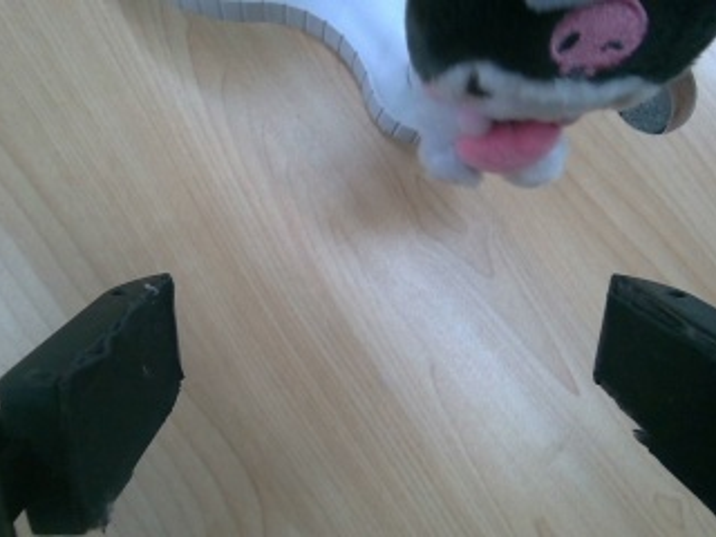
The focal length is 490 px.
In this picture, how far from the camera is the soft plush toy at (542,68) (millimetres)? About 113 millimetres.
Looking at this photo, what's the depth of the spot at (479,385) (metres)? About 0.235 metres.
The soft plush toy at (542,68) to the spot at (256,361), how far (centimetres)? About 16.8 centimetres.
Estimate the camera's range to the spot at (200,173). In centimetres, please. About 22.7 centimetres.
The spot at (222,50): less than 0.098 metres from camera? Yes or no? No.
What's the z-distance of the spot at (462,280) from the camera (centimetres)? About 23.8 centimetres.
